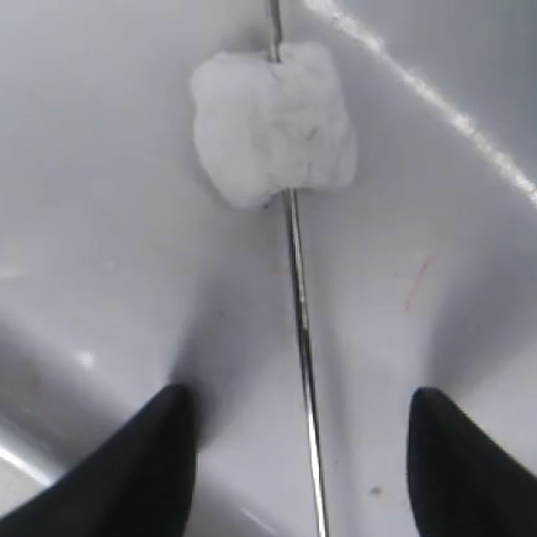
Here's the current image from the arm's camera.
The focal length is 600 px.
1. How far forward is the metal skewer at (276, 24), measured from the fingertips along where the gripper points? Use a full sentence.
Only counting the approach direction, the metal skewer at (276, 24) is forward of the fingertip plane by 0.6 in.
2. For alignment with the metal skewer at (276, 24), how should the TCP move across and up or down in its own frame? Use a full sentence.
The alignment correction needed for the metal skewer at (276, 24) in the gripper frame is 0.2 in left and 2.9 in up.
